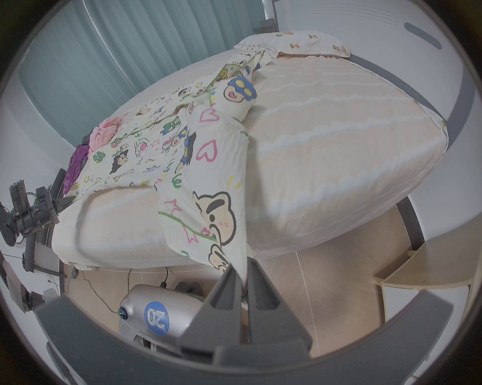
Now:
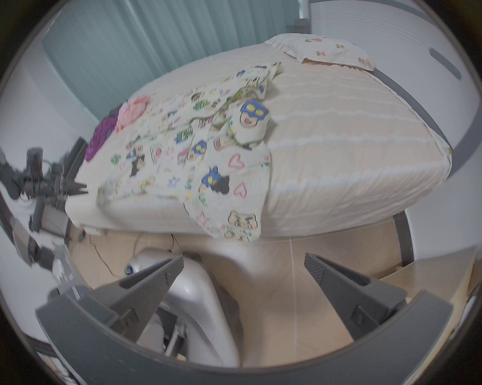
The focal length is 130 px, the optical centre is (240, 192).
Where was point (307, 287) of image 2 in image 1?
[323, 295]
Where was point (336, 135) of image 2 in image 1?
[340, 124]
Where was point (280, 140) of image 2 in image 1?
[275, 139]
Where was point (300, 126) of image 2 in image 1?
[295, 118]
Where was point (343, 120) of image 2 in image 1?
[342, 106]
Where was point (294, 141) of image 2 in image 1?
[294, 138]
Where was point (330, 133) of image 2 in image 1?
[334, 123]
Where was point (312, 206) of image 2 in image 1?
[329, 218]
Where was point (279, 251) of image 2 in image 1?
[285, 264]
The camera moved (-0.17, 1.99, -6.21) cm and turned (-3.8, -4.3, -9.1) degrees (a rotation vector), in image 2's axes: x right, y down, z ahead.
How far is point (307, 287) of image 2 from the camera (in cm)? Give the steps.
In image 1: (323, 295)
Lens distortion: too large to triangulate
Depth by eye ≈ 41.7 cm
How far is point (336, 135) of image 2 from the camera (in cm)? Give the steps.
In image 1: (340, 124)
Lens distortion: too large to triangulate
Depth by eye ≈ 19.0 cm
